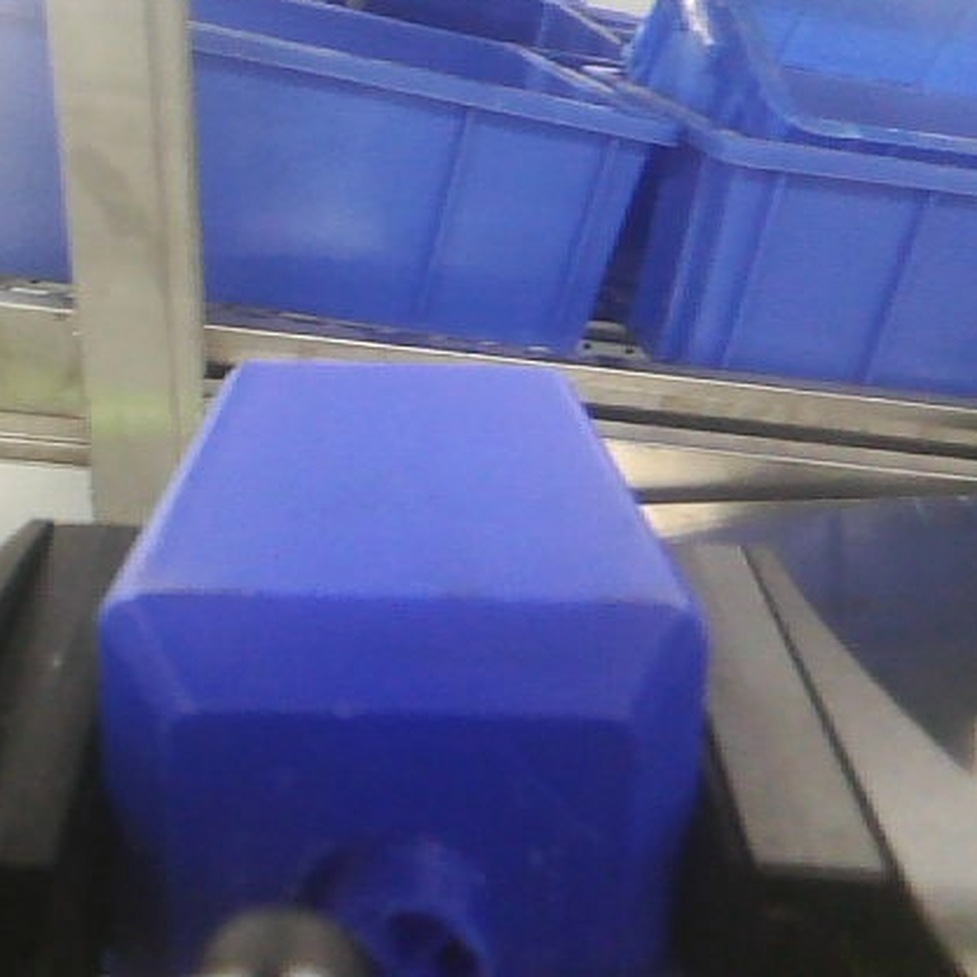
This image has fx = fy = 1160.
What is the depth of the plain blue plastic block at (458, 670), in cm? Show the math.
Real size ~ 4.1 cm
Edge pixels: (104, 670), (704, 670)
Size in pixels = 704 - 104 = 600 px
Depth = focal length * real size / size in pixels = 1160 * 4.1 / 600 = 7.9 cm
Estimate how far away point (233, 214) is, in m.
0.72
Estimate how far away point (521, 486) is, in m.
0.09
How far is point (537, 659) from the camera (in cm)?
7.6
